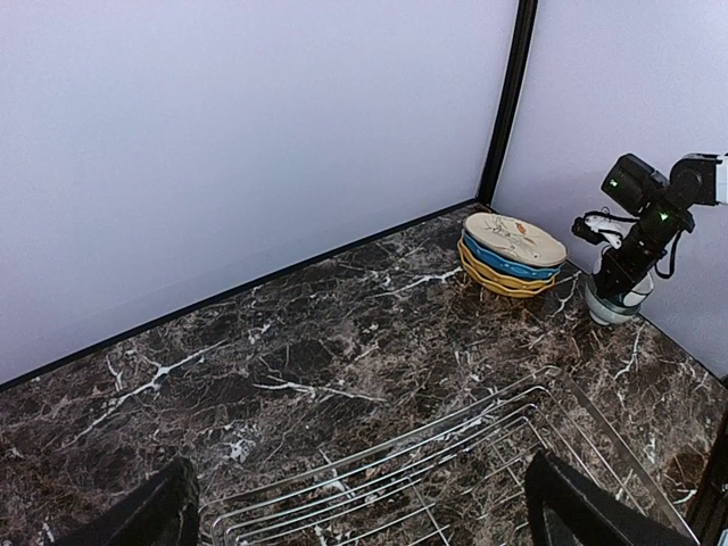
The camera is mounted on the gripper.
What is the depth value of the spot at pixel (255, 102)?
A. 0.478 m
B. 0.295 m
A. 0.478 m
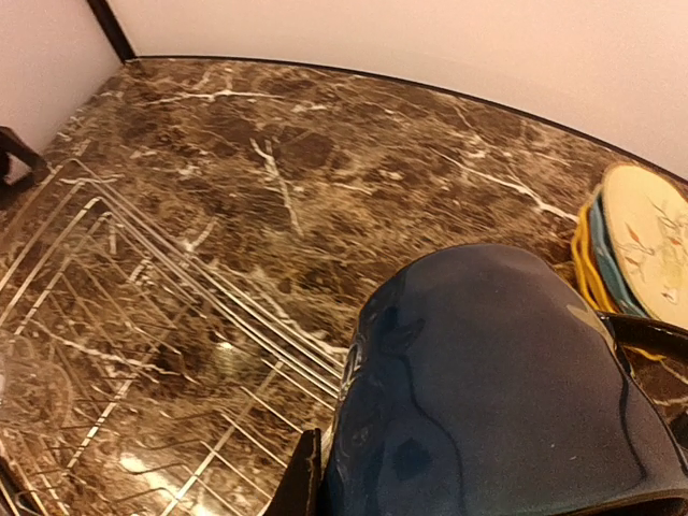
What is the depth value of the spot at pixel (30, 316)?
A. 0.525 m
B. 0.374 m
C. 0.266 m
B. 0.374 m
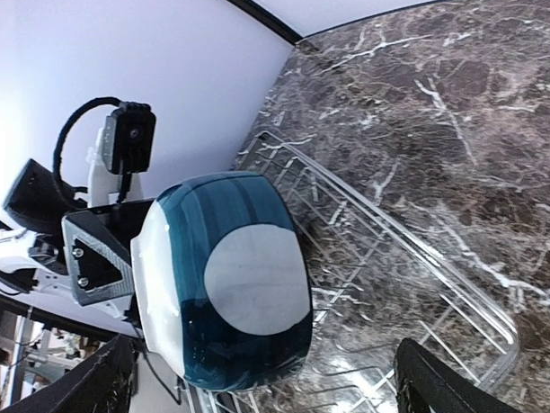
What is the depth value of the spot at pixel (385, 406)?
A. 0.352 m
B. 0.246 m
B. 0.246 m
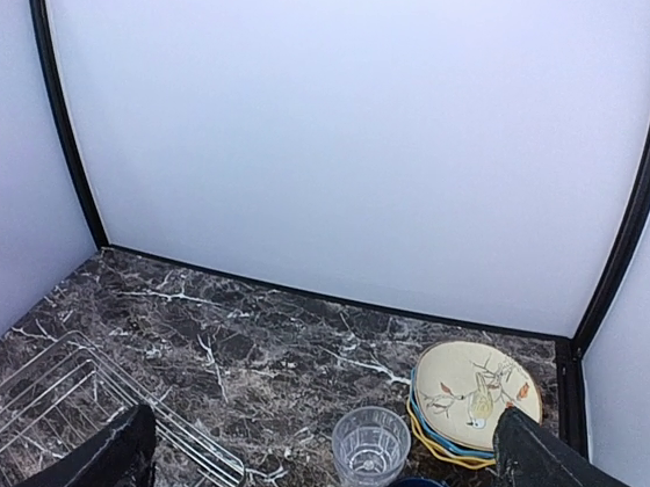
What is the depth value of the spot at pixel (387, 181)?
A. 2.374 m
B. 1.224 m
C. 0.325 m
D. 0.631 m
D. 0.631 m
